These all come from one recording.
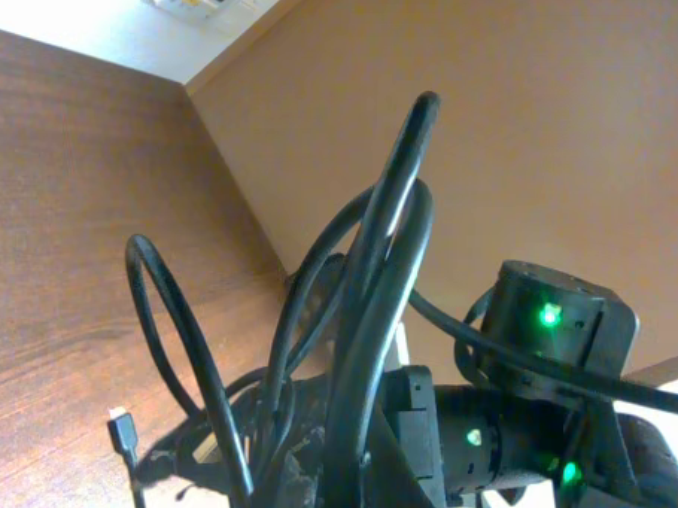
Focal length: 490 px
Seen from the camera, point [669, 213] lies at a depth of 715 mm.
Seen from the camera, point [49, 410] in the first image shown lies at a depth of 435 mm.
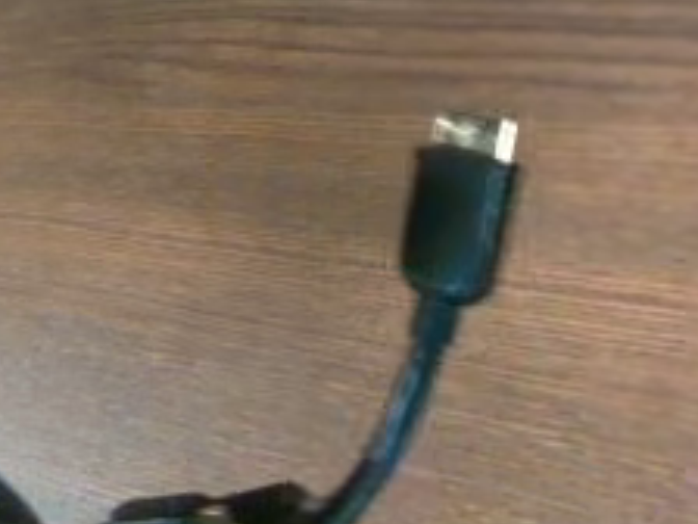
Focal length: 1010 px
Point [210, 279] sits 379 mm from the camera.
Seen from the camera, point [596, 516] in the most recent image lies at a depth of 312 mm.
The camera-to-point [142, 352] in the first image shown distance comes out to 553 mm.
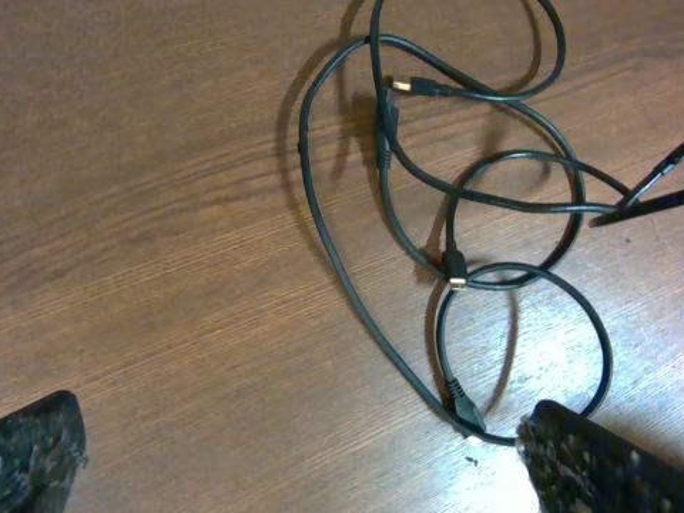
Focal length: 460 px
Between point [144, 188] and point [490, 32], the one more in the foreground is point [144, 188].
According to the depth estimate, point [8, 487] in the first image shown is 380 mm from the camera.
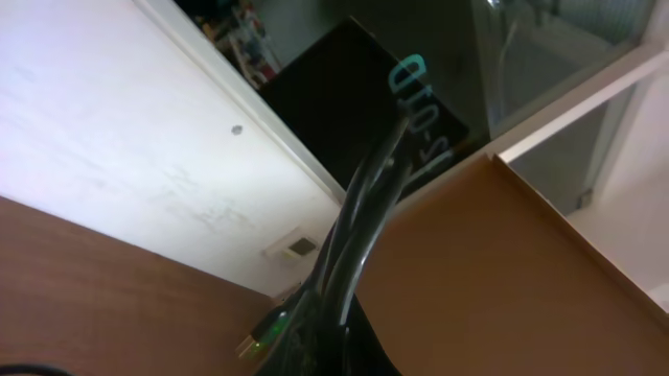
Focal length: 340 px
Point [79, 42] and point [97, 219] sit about 327 mm from each other.
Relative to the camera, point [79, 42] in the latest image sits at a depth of 427 mm.
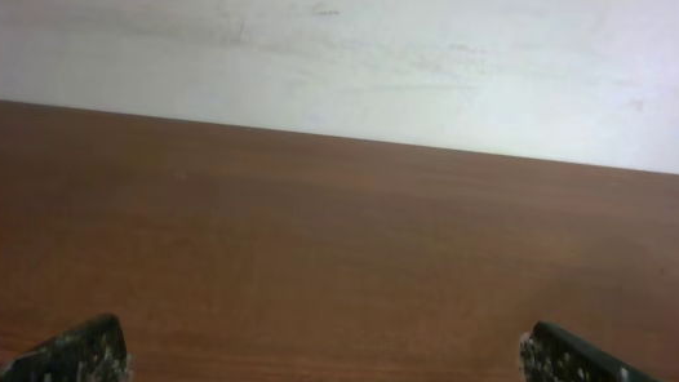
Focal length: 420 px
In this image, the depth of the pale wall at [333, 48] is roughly 565 mm.
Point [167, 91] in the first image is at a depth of 902 mm.
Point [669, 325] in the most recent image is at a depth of 352 mm.
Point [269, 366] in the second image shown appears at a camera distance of 361 mm.
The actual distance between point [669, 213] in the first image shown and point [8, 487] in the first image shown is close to 865 mm.
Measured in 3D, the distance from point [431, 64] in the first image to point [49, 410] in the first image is 727 mm.
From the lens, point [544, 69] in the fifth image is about 568 mm away.
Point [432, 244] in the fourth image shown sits 934 mm from the camera.
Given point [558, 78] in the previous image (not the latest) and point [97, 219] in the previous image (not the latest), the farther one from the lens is point [558, 78] in the previous image (not the latest).
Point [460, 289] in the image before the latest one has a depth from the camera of 846 mm.
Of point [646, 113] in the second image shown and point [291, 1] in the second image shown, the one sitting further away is point [291, 1] in the second image shown.
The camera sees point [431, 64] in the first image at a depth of 815 mm.
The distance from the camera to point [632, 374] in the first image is 751 mm.
